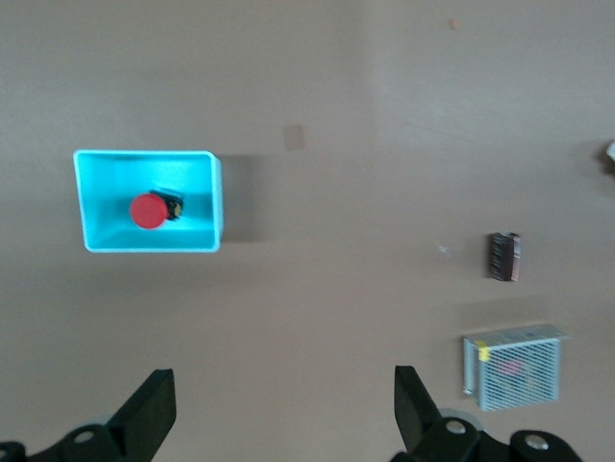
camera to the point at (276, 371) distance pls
52.2 cm.
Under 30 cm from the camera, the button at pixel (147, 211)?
no
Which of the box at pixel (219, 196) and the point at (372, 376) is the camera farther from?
That's the point at (372, 376).
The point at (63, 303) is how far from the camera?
About 48.2 cm from the camera.
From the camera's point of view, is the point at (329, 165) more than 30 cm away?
yes
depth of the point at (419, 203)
About 48.2 cm from the camera.
